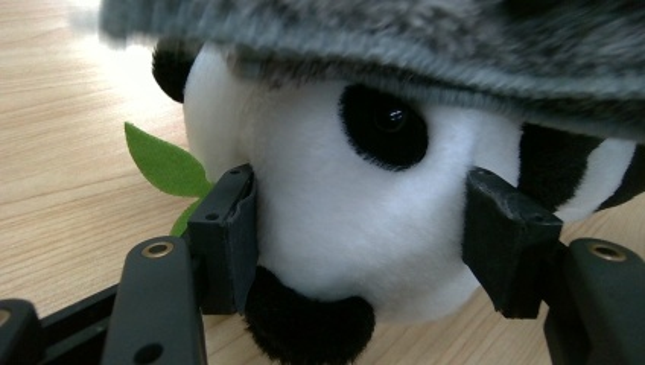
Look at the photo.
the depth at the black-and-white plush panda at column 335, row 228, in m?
0.097 metres
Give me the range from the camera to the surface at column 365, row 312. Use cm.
10.1 centimetres
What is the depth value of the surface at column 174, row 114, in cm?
19.1 centimetres
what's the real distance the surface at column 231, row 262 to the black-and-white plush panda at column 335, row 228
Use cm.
3.5 centimetres
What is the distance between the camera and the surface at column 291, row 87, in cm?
9.5 centimetres
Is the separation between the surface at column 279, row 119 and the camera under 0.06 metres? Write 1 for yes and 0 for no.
0
